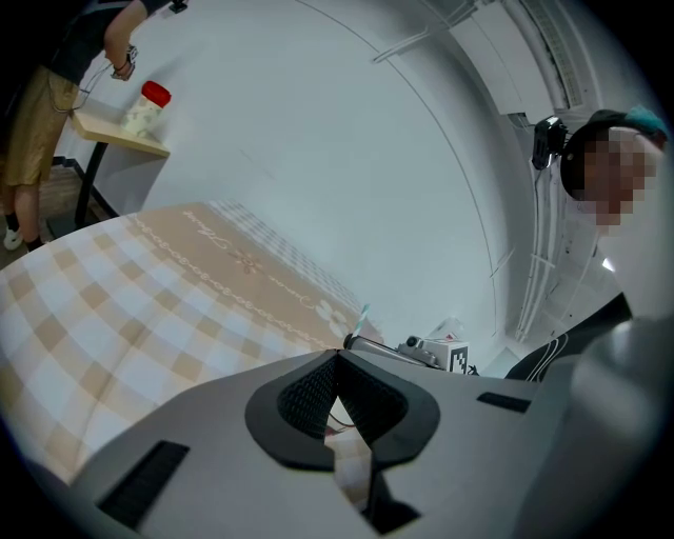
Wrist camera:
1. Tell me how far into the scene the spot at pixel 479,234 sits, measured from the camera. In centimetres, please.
Around 129.2 cm.
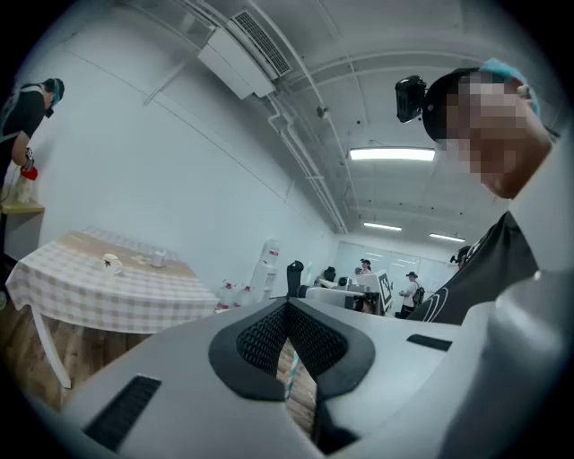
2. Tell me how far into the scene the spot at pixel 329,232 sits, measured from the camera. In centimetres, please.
Around 486.0 cm.
